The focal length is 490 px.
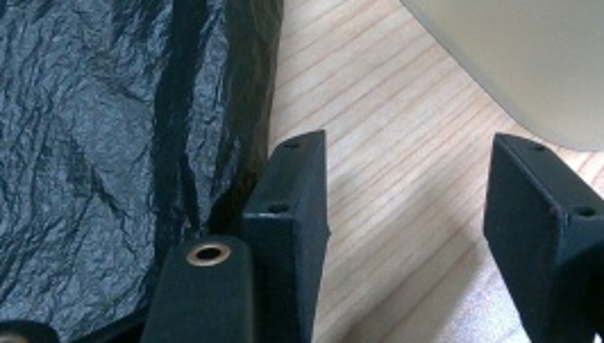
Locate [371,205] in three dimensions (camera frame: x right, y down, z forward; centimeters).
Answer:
(1.6, 0.8, 11.2)

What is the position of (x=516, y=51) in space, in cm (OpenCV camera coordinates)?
(5.0, -2.8, 10.8)

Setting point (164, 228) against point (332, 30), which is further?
point (332, 30)

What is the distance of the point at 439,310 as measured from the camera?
0.341 ft

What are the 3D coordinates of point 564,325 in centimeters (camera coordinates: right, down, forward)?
(4.0, 2.3, 7.1)

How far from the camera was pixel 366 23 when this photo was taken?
0.131 meters

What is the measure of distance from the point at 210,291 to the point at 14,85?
8.3 centimetres

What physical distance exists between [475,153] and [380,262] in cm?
3.7

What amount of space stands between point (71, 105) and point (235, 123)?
0.127 feet

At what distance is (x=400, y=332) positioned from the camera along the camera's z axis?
0.335 feet

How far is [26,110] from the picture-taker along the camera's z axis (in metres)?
0.116

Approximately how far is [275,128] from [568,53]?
0.222 feet

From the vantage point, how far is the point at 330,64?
0.126 metres

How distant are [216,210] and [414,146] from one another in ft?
0.162

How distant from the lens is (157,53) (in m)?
0.117

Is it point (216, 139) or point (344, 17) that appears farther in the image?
point (344, 17)

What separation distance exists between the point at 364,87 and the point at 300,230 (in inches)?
2.40

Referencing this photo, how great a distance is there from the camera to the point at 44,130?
0.115m

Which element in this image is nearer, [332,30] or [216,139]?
[216,139]

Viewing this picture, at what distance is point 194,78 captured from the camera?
4.27 inches

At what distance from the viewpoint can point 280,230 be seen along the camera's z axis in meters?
0.072
